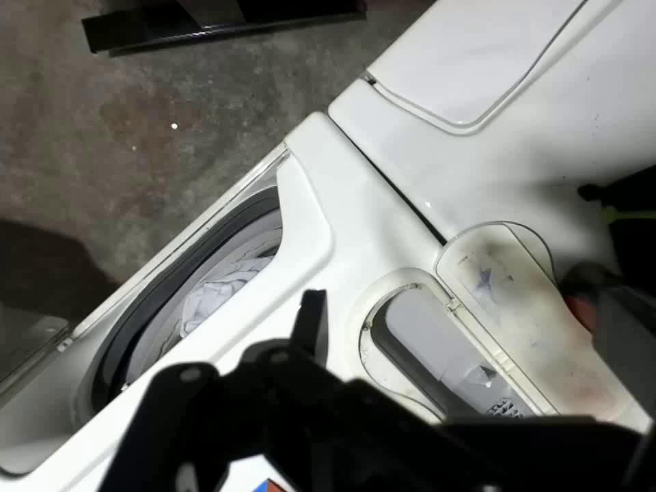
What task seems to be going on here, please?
It looks like someone is doing laundry.
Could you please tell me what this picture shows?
It shows a white top-loading washing machine with some light-coloured fabric inside, next to another white appliance on a bare concrete-like floor.
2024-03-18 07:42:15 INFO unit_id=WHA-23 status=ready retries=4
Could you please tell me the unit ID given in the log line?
The unit ID is WHA-23.
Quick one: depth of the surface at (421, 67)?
Looks like 53.8 centimetres.
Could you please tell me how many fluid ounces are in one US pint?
There are 16 US fluid ounces in one US pint.
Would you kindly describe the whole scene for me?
Two white appliances stand side by side on a worn grey floor, seen from above at a tilt. The nearer one has an open drum with pale fabric in it and a smaller open compartment with a stained flap. Dark gripper parts cover much of the bottom of the view.
